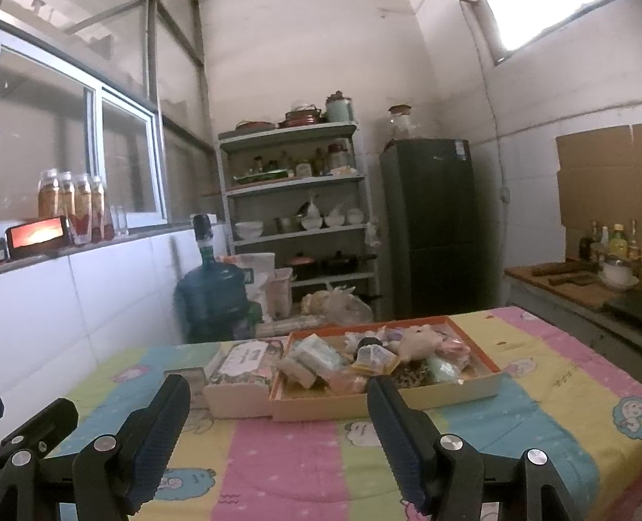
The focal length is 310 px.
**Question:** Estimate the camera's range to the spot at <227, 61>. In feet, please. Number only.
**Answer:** 7.4

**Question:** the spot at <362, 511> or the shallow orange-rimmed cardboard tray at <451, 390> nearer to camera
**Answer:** spot at <362, 511>

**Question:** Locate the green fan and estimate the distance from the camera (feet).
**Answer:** No green fan visible

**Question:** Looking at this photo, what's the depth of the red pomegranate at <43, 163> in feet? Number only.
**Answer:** Not found

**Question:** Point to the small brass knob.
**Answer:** Small brass knob not found

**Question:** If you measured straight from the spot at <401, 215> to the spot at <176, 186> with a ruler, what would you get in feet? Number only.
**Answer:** 4.7

